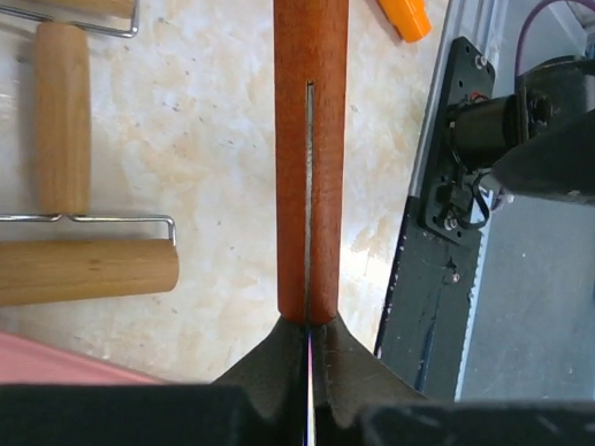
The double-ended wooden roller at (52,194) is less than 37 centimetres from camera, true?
yes

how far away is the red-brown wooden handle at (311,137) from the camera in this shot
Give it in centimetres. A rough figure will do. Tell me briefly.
10 centimetres.

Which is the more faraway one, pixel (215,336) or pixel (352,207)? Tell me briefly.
pixel (352,207)

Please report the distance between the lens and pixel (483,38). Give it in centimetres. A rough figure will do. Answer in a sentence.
That's 53 centimetres.

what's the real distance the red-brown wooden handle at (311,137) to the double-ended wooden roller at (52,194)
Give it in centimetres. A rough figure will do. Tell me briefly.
Estimated: 18 centimetres.

